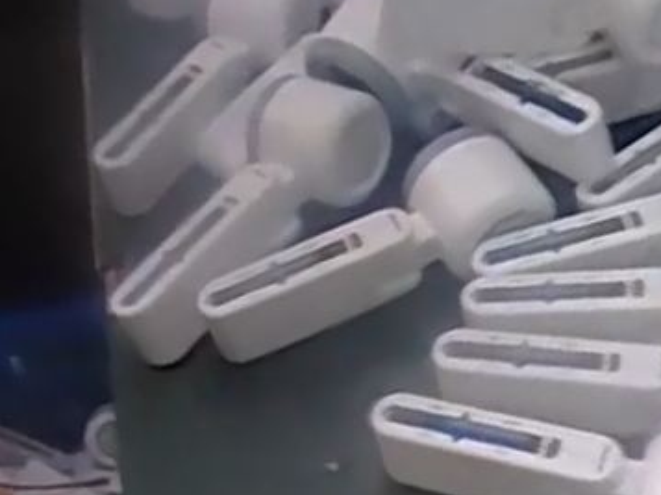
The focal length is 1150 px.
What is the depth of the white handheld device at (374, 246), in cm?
52.5
